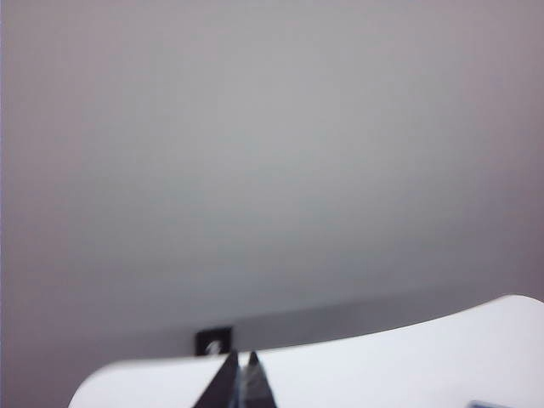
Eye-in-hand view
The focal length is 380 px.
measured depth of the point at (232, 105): 71 cm
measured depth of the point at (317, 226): 85 cm
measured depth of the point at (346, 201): 84 cm
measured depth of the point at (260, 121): 73 cm
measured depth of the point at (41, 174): 67 cm
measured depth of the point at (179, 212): 76 cm
